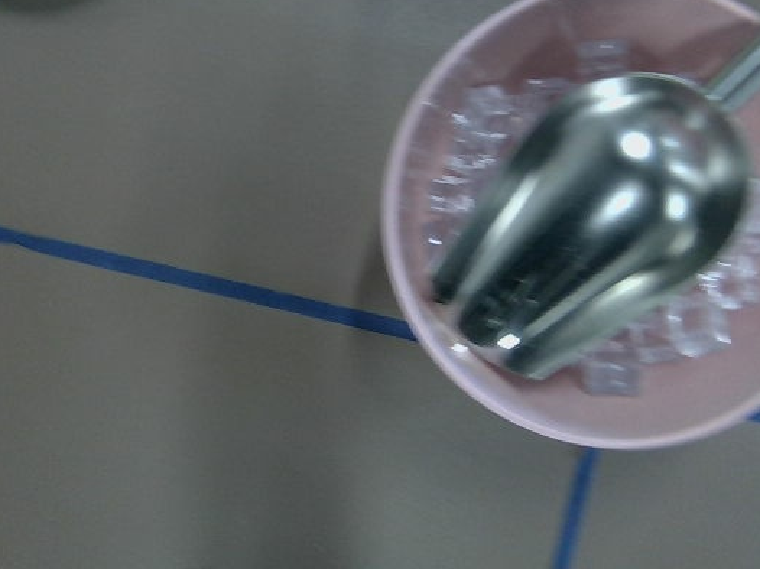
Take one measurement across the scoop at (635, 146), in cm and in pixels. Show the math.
True span ≈ 9.1 cm
Edges: (578, 89), (727, 238)
Apparent span = sqrt((727 - 578)^2 + (238 - 89)^2) = 211 px
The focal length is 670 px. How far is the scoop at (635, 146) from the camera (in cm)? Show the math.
Depth = focal length * true span / apparent span = 670 * 9.1 / 211 = 28.9 cm
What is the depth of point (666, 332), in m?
0.33
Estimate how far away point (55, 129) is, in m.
0.39
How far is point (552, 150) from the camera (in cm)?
29.5
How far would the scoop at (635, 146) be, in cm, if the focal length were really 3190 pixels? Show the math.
Depth = focal length * true span / apparent span = 3190 * 9.1 / 211 = 137.6 cm
